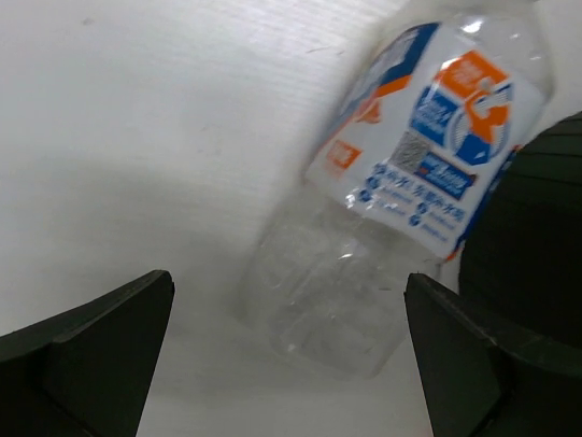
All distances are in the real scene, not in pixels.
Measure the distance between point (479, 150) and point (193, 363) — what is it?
0.575 feet

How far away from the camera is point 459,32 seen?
155 millimetres

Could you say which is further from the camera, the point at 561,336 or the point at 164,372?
the point at 164,372

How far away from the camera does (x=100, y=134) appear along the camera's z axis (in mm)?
192

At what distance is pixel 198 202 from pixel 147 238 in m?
0.030

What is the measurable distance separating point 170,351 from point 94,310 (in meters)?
0.128

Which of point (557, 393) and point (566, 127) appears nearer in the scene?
point (557, 393)

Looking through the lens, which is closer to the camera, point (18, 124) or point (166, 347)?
point (18, 124)

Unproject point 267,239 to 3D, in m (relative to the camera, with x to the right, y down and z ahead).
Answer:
(-0.012, 0.011, 0.214)

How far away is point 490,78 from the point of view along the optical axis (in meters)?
0.156

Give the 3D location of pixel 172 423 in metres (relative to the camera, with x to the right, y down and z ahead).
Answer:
(-0.066, 0.115, 0.233)

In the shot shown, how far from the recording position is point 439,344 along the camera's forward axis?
112 millimetres

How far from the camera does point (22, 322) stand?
20.8 cm

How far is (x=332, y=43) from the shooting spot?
196 millimetres

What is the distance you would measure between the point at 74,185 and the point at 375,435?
22.1 centimetres

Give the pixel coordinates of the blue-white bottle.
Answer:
(396, 198)

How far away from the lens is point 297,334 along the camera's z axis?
0.228 m

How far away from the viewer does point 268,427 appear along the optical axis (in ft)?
0.795
